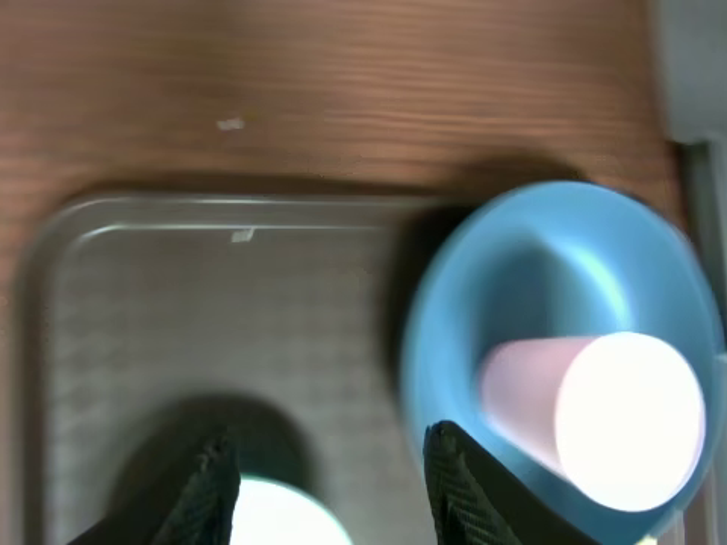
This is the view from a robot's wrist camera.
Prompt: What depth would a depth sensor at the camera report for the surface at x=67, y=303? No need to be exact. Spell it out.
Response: Twenty-two centimetres.

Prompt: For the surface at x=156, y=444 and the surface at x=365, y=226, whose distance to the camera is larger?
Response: The surface at x=365, y=226.

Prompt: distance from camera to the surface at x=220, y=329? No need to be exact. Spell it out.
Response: Twenty-five centimetres.

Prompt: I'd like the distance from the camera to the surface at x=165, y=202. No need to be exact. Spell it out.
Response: Twenty-four centimetres.

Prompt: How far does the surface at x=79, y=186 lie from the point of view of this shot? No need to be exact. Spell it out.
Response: Twenty-three centimetres.

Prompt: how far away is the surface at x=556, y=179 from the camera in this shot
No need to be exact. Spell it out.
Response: Thirty-three centimetres.

